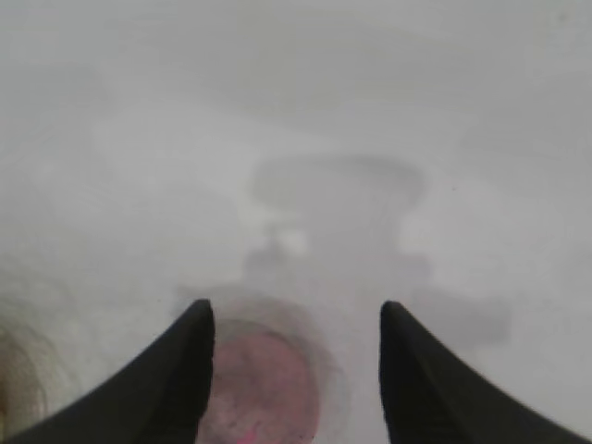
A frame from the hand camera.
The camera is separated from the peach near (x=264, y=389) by 255 millimetres.
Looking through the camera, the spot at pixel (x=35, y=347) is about 269 millimetres away.
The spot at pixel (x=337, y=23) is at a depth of 263 millimetres.
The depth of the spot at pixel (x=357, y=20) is 262 millimetres.
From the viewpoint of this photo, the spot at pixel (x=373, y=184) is 256 millimetres away.
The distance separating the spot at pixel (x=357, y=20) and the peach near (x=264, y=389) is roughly 207 millimetres.
